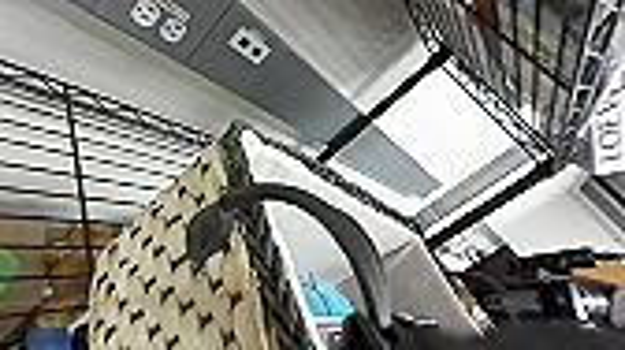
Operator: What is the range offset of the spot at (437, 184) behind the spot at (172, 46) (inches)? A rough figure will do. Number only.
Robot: 38
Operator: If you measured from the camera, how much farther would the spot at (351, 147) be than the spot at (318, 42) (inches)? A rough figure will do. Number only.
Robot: 10
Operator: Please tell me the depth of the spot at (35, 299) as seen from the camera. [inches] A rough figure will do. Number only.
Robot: 20
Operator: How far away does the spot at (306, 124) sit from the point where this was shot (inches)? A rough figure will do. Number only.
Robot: 29
